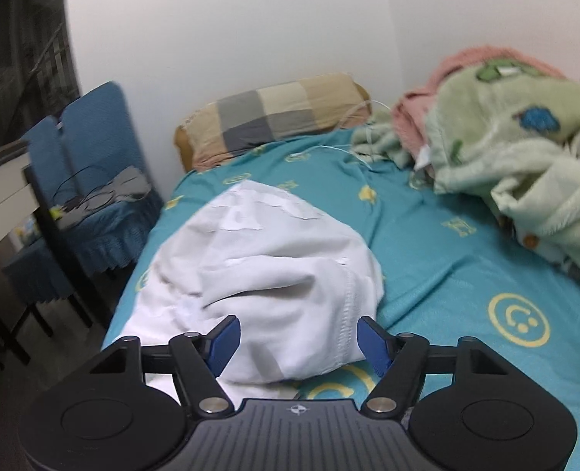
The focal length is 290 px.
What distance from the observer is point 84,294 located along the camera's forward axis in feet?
2.325

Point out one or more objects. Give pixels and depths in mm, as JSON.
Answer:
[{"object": "crumpled white garment", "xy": [265, 269], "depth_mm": 199}, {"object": "checked pillow", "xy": [273, 117], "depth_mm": 974}, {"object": "bedsheet", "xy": [430, 254], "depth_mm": 330}, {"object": "green fleece blanket", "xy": [518, 139], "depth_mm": 256}]

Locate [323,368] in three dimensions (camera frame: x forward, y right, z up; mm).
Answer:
(183, 23, -92)

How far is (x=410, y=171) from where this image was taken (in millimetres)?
612

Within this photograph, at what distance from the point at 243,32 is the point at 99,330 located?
55.93 inches

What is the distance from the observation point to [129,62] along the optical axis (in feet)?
3.252

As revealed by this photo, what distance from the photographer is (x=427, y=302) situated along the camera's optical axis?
0.849 ft

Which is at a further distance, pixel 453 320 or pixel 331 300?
pixel 453 320

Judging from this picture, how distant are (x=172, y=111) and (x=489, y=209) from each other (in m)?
1.250

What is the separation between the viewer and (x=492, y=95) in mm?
309

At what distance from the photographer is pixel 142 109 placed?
1.109 m

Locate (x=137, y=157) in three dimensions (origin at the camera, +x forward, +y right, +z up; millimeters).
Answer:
(1168, -711, 371)

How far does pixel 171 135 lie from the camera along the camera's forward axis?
1182 millimetres

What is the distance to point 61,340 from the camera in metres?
0.925

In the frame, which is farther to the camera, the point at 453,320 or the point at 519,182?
the point at 519,182

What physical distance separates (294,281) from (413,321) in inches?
5.34

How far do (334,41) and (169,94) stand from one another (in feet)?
2.568
